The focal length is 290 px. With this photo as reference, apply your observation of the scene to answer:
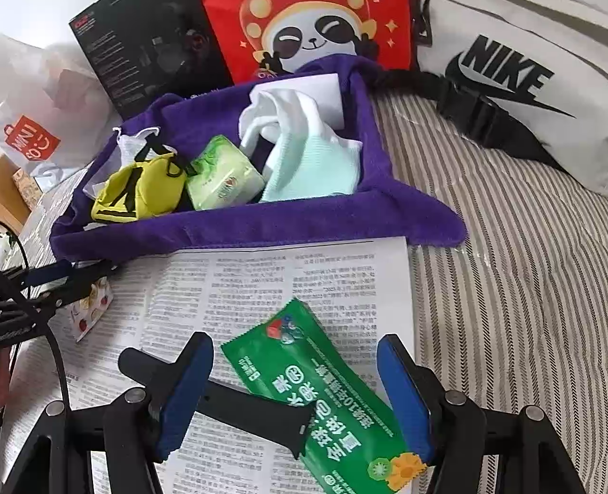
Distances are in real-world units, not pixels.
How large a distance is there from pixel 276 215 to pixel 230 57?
0.26 meters

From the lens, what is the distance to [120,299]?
0.20 meters

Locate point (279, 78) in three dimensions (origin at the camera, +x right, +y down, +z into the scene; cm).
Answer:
(-2.6, -19.2, 29.3)

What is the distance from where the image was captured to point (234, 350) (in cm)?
16.2

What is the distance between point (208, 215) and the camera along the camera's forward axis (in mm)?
187

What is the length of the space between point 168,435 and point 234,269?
0.14 m

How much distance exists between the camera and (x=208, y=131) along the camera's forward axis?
312mm

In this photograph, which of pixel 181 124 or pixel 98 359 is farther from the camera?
pixel 181 124

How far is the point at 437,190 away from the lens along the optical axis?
0.684 ft

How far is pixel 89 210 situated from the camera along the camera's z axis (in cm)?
26.7

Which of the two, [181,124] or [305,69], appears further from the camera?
[181,124]

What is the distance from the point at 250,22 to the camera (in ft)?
0.86

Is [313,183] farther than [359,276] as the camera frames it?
Yes

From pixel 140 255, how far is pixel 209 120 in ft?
0.62

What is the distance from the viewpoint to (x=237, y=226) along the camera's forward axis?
18.9 cm

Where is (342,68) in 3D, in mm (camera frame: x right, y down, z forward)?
(41, -186, 263)

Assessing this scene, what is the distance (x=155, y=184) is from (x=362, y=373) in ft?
0.66

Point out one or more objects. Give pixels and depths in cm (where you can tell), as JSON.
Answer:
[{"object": "striped bedding", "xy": [528, 296], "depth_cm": 14.6}, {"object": "white mesh bag", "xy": [130, 145]}, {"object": "black strap", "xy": [251, 405], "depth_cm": 14.0}, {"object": "purple towel", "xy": [261, 224], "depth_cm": 18.6}, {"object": "green sachet", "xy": [328, 410], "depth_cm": 13.4}]
